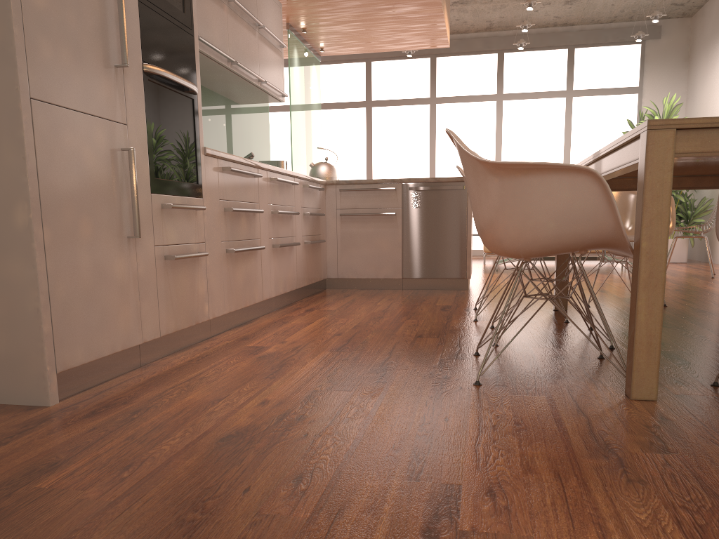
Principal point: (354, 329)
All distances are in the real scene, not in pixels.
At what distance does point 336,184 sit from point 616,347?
3.47m

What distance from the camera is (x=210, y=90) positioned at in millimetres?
4559

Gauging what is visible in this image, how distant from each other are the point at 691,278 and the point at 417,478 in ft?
17.8

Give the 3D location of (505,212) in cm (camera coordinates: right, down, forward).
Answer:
(48, -38, 199)

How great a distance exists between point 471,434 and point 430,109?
29.5ft

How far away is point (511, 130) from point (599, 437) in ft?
29.1

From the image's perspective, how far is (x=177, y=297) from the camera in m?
2.65

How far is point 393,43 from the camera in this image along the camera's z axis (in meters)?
7.24

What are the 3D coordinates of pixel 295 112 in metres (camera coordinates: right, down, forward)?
(-0.64, -2.37, 6.77)

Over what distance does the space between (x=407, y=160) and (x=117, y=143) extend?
8.19 meters

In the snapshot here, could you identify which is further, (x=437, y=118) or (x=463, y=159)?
(x=437, y=118)

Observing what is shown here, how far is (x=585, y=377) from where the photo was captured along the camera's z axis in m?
2.15

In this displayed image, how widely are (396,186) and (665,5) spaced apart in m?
6.01

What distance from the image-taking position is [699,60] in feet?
27.8

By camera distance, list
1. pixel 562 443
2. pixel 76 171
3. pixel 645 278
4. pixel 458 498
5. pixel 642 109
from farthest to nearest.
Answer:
pixel 642 109 > pixel 76 171 > pixel 645 278 > pixel 562 443 > pixel 458 498

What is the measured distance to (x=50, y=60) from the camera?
1.85m

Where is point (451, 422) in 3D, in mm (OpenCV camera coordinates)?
(261, 251, 1681)

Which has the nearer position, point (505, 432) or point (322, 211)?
point (505, 432)

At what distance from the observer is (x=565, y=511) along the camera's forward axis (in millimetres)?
1153

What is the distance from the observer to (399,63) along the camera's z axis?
971 cm

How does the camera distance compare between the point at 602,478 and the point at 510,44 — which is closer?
the point at 602,478

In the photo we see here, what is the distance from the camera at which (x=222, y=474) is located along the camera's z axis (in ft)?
4.42

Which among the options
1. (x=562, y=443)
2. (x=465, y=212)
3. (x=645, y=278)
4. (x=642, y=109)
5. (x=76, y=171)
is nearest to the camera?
(x=562, y=443)
